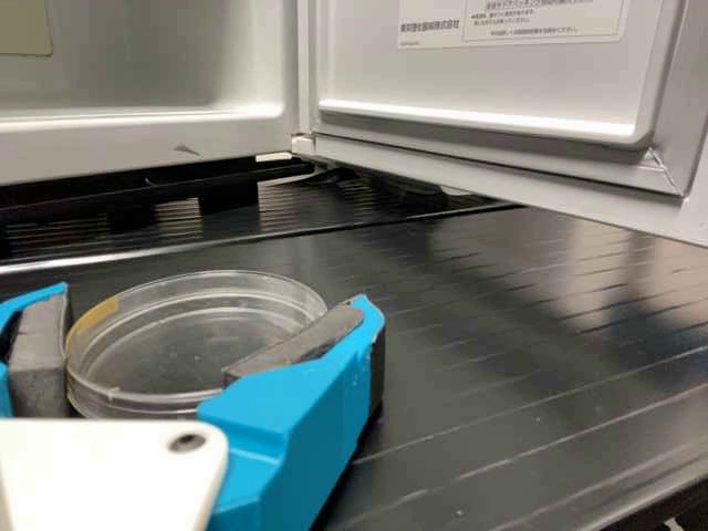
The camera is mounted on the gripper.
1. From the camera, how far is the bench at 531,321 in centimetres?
22.9 cm
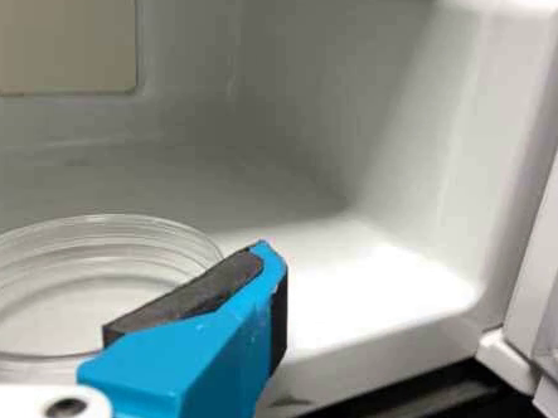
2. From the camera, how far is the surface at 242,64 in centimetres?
43.2 cm
